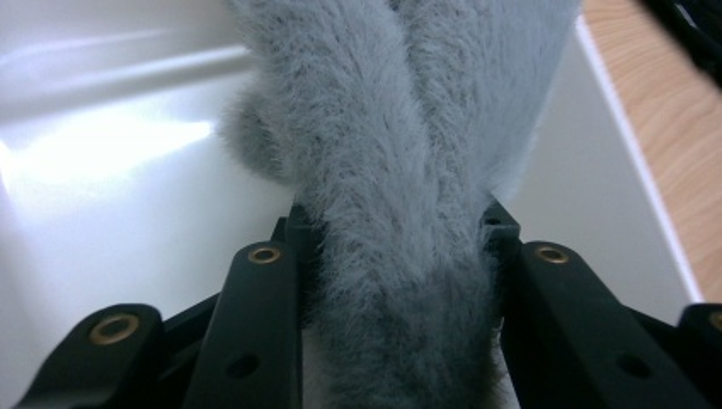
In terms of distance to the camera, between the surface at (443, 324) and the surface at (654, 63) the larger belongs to the surface at (654, 63).
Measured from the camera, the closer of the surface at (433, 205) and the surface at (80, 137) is the surface at (433, 205).
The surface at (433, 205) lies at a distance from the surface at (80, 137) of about 6 in.
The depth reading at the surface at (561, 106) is 10 in.
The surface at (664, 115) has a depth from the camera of 12 in.
